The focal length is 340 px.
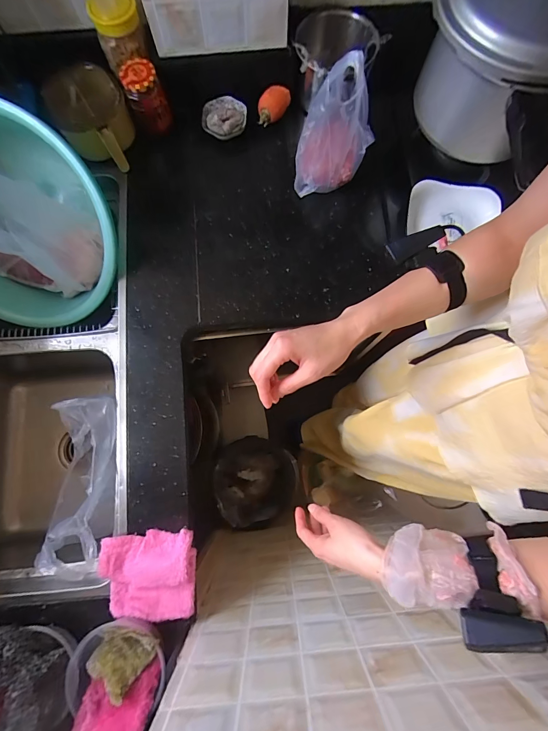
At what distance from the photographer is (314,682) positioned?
39.3cm

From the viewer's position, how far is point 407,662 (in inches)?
16.28

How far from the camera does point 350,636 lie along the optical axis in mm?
475

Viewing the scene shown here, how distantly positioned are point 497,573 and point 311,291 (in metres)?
0.494

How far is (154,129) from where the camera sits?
27.19 inches

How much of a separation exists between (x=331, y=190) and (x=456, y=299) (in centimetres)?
39.1

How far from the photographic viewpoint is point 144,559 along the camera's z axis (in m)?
0.531

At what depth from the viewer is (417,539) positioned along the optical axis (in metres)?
0.396

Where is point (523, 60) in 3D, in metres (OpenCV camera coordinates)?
(0.335, -0.409, 0.454)

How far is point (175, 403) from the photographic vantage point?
60.7 cm

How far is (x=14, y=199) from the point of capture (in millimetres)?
540

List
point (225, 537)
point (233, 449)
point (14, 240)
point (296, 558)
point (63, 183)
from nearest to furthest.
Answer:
point (14, 240)
point (63, 183)
point (296, 558)
point (225, 537)
point (233, 449)

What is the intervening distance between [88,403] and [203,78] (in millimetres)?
652

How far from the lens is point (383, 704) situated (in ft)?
1.159

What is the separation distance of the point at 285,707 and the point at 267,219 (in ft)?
2.393

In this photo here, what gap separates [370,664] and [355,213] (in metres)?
0.725

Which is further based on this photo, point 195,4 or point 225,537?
point 225,537

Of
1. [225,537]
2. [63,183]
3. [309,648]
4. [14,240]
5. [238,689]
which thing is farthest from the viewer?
[225,537]

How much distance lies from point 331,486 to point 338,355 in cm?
89.2

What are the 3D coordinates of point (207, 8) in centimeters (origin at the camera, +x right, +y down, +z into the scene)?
(-11.2, -60.3, 57.2)

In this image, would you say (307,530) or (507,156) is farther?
(507,156)

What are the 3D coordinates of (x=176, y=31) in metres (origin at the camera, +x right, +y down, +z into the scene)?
(-0.171, -0.584, 0.591)

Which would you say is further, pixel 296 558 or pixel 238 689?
pixel 296 558
